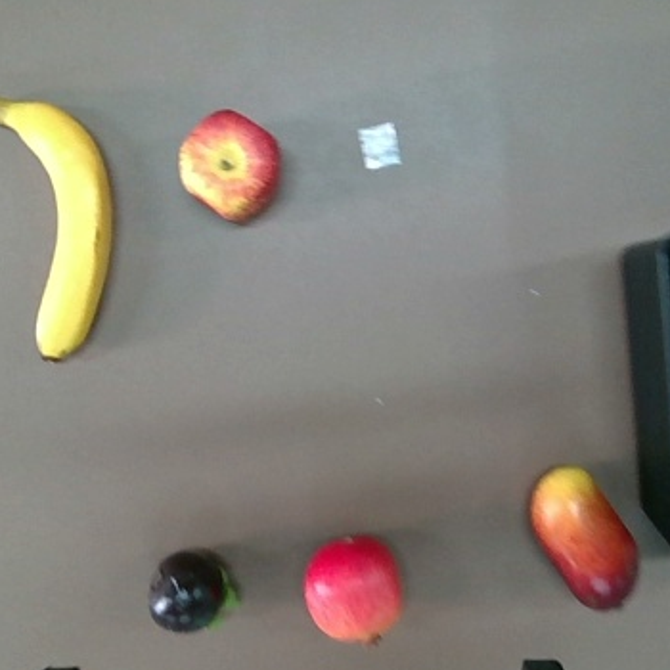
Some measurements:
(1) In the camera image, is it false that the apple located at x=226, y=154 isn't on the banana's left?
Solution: No.
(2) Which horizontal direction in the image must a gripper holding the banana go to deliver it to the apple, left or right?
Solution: Right.
